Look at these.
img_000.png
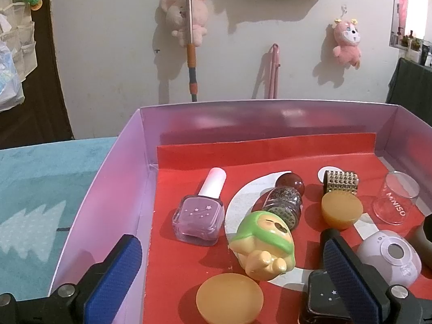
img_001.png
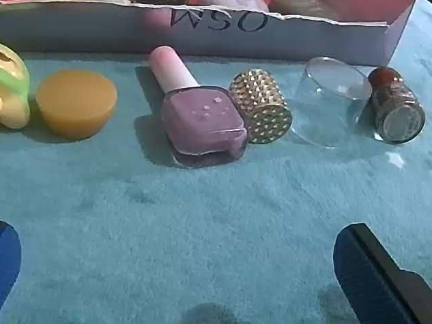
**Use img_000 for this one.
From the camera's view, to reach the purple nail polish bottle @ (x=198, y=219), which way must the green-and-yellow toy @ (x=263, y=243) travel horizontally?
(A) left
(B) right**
A

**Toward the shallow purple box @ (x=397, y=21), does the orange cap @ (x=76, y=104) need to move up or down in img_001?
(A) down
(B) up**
B

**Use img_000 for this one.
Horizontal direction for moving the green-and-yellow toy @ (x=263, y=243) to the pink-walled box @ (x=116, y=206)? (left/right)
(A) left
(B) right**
A

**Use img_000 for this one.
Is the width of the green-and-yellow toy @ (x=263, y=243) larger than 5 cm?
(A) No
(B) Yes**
A

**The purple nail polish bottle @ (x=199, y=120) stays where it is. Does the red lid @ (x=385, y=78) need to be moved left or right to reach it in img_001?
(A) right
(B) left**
B

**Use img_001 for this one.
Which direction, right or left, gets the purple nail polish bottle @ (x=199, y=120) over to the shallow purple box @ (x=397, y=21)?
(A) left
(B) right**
B

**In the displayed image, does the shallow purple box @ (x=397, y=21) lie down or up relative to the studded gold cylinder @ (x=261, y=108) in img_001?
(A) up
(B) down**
A

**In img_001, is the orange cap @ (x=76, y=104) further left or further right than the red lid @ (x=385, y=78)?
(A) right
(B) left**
B

